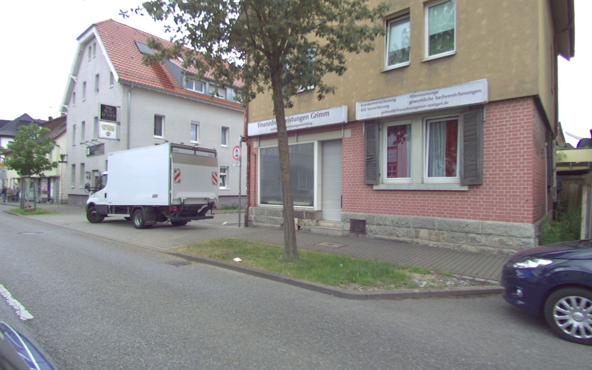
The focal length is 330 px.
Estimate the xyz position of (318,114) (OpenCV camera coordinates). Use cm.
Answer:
(71, -215, 1044)

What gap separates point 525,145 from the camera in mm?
7275

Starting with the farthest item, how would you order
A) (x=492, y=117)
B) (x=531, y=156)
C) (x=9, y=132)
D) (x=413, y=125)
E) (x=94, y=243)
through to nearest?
(x=9, y=132) > (x=94, y=243) > (x=413, y=125) > (x=492, y=117) > (x=531, y=156)

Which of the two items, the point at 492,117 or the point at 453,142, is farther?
the point at 453,142

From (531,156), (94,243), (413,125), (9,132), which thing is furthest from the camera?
(9,132)

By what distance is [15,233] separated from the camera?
1165 centimetres

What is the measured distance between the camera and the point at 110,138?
66.9ft

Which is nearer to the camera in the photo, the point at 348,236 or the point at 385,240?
the point at 385,240

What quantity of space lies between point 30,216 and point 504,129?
23.2 metres

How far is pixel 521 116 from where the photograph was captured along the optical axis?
23.8ft

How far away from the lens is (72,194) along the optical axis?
87.6 ft

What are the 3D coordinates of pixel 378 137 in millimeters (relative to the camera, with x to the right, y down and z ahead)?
(2314, -1292, 9350)

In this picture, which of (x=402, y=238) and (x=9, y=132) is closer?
(x=402, y=238)

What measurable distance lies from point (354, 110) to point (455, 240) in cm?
438

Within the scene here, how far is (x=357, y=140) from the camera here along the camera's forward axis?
991 cm

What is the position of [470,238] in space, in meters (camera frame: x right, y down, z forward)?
(4.08, 1.22, 7.86)

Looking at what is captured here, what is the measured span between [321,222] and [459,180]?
4.31 m

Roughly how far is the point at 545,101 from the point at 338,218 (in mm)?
5978

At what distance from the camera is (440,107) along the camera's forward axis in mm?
8034

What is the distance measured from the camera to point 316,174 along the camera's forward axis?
35.2ft

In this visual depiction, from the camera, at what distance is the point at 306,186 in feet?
37.1

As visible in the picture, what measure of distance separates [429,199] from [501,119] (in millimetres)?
2363

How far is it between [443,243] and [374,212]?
2.02m
